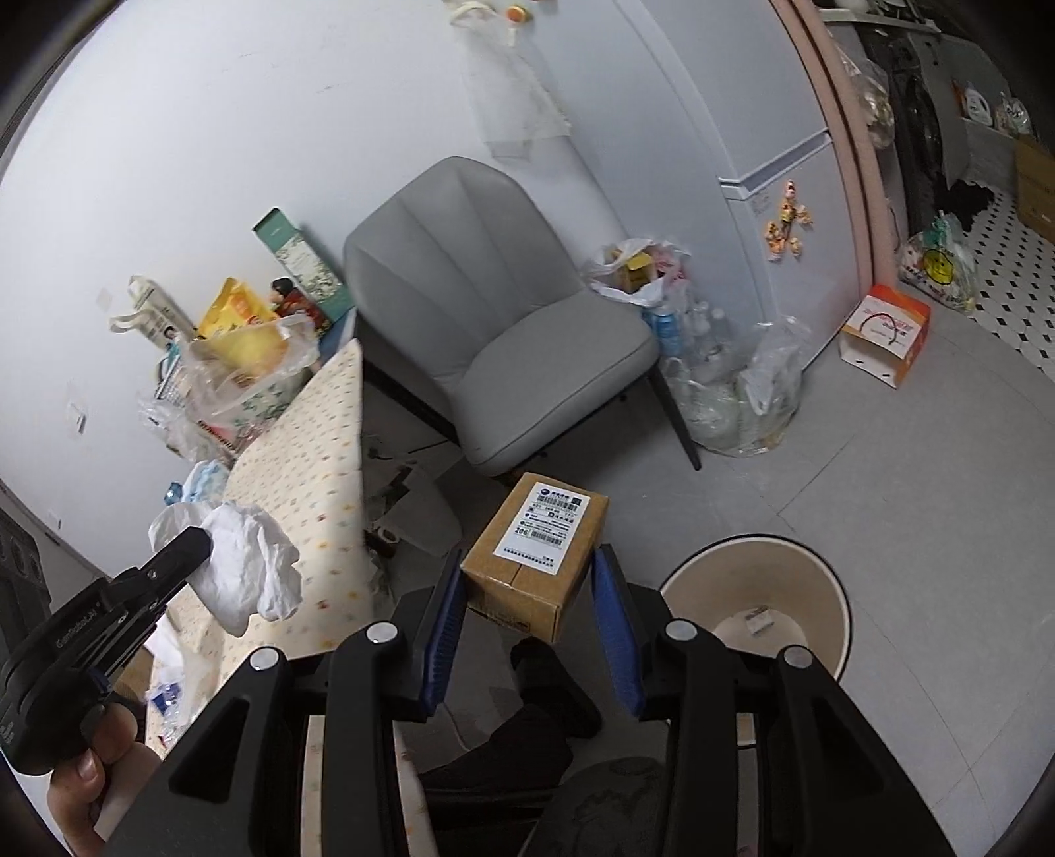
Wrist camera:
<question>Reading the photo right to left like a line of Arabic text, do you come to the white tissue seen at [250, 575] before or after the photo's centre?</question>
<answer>After</answer>
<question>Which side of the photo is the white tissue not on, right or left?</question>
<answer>Right</answer>
